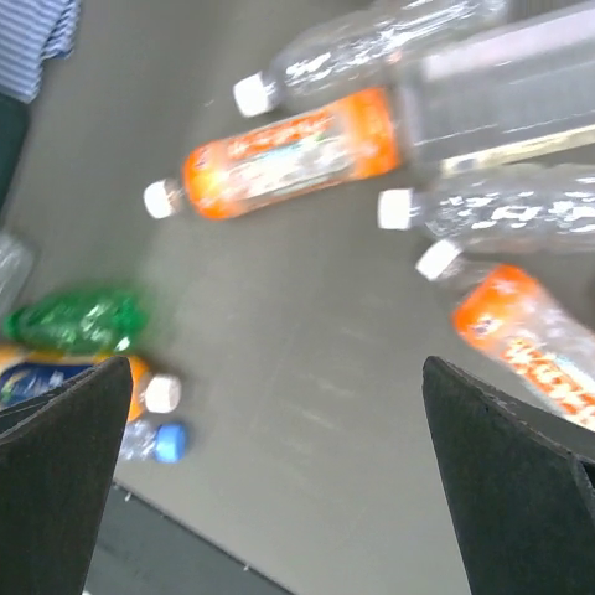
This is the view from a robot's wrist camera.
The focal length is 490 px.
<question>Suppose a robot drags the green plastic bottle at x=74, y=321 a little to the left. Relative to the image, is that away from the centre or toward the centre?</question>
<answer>away from the centre</answer>
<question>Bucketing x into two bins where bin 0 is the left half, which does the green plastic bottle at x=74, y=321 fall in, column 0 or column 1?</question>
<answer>column 0</answer>
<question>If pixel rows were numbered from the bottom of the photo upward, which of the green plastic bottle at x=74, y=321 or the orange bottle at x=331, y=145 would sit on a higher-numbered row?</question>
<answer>the orange bottle</answer>
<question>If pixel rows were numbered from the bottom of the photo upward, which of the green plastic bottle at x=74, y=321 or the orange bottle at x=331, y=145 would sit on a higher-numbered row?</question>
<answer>the orange bottle</answer>
